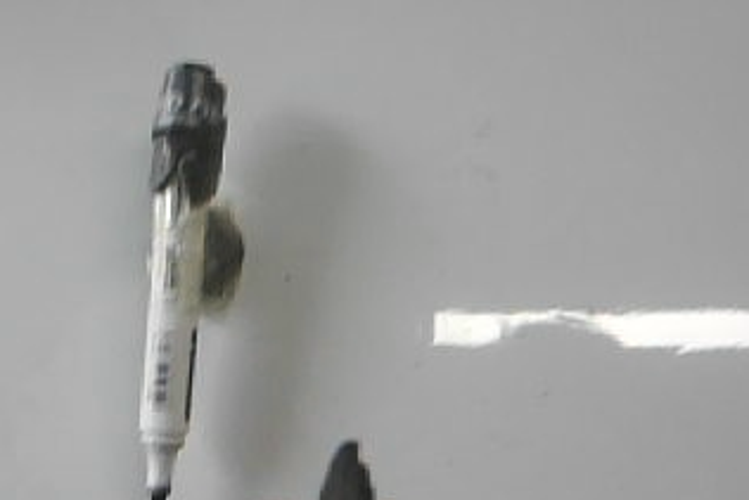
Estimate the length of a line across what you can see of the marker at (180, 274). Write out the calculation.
Actual span ≈ 12.8 cm
Edges: (169, 494), (192, 64)
Apparent span = √((192 - 169)² + (494 - 64)²) = 431 px
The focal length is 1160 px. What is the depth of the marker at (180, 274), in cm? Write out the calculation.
Depth = focal length × actual span / apparent span = 1160 × 12.8 / 431 = 34.5 cm
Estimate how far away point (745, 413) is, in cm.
35.7
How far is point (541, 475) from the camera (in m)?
0.36
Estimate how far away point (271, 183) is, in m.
0.37
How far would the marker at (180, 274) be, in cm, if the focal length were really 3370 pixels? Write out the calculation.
Depth = focal length × actual span / apparent span = 3370 × 12.8 / 431 = 100.1 cm
